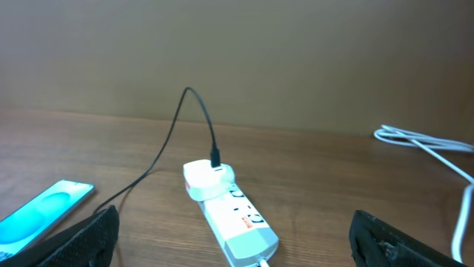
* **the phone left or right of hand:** left
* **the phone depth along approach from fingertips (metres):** 0.16
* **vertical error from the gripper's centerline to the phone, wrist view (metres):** down 0.16
